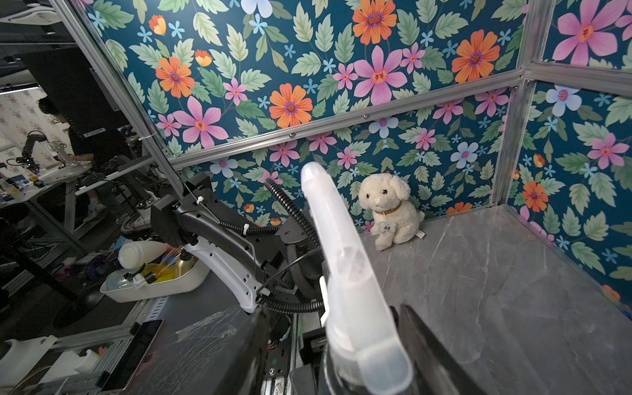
Estimate, in the real 3D scene, the distance from the point at column 251, row 327 to the point at column 562, row 204. Reply in plain English. -> From the point at column 251, row 327 to the point at column 562, row 204 it is 79.6 centimeters.
What distance separates the point at column 251, row 327 from the camera? Reply in plain English. -> The estimated depth of the point at column 251, row 327 from the camera is 8.4 centimeters.
Kindly provide the distance between the point at column 190, row 138 and the point at column 244, row 270. Reply in plain English. -> distance from the point at column 190, row 138 to the point at column 244, row 270 is roughly 40.3 centimeters
What's the distance to the point at column 293, row 53 from the camera position? Reply in plain English. -> From the viewpoint of this photo, the point at column 293, row 53 is 54.4 centimeters away.
How far away does the point at column 562, row 204 sit from the point where this was shot? Reply in plain English. -> The camera is separated from the point at column 562, row 204 by 56.8 centimeters.
